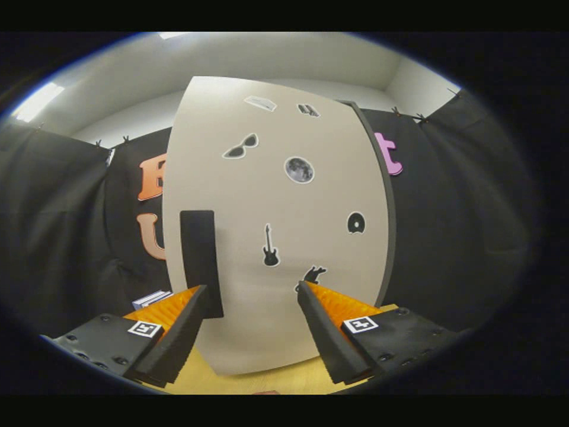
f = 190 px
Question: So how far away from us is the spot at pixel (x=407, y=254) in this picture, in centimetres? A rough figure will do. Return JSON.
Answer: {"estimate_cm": 80}

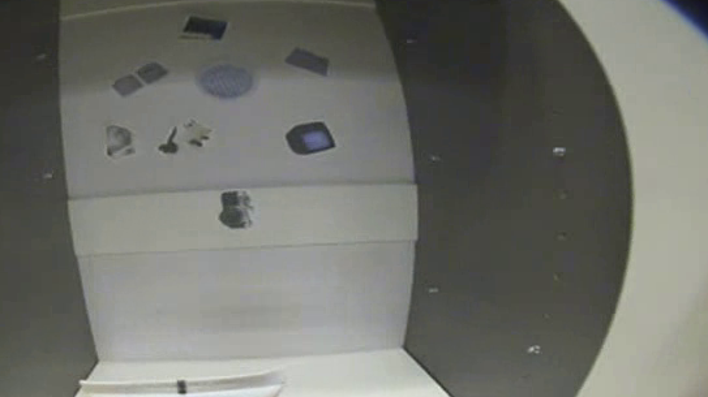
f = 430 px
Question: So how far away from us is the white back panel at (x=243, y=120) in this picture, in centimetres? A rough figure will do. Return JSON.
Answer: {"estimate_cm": 44}

